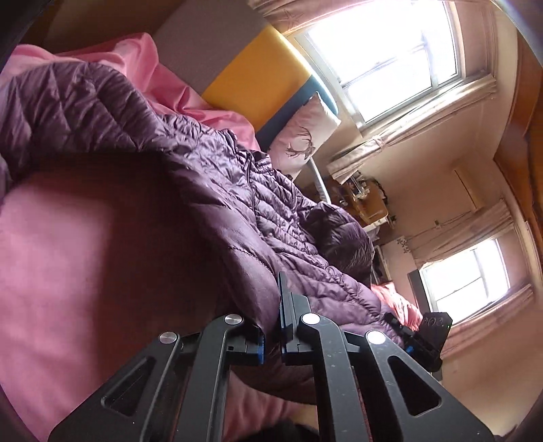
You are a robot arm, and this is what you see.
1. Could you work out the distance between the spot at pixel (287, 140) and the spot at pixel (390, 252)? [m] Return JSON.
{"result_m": 2.68}
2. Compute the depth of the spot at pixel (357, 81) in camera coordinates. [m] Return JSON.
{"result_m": 1.24}
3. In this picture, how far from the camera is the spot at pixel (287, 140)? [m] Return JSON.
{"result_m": 1.08}
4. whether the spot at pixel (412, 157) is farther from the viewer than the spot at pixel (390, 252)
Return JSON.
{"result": false}
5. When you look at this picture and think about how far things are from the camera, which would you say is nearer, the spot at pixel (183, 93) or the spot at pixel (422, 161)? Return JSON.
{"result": "spot at pixel (183, 93)"}
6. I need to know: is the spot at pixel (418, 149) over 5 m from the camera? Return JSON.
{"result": false}
